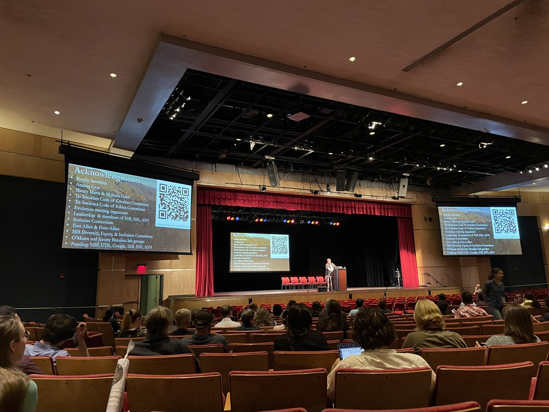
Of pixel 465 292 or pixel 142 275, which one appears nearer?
pixel 465 292

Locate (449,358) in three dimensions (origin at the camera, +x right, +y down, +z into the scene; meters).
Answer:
(1.22, 1.06, 2.60)

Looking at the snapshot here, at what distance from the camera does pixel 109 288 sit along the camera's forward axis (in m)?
9.75

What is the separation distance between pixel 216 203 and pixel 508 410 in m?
12.4

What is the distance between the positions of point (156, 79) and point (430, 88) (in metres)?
5.05

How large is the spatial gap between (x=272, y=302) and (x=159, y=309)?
10520mm

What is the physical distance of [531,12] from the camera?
501cm

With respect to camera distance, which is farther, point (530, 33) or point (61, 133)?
point (61, 133)

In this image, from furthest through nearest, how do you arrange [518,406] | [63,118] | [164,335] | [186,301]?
[186,301], [63,118], [164,335], [518,406]

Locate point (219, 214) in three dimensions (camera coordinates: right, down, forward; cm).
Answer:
(-240, 35, 1644)

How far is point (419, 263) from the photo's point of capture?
55.9 feet

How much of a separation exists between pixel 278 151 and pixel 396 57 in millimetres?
6457

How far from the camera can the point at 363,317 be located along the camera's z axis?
2277 mm

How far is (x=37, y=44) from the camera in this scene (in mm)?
5562

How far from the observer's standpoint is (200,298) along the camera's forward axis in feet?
37.8

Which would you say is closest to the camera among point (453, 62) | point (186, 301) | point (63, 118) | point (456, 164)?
point (453, 62)

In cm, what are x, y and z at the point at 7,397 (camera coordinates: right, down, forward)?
(-92, 66, 128)

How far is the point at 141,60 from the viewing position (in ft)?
20.0

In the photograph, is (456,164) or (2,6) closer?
(2,6)

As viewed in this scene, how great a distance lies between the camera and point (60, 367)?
2.60m

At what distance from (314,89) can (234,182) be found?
23.5 feet

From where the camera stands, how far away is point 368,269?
2041 centimetres

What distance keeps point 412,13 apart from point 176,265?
9.82m
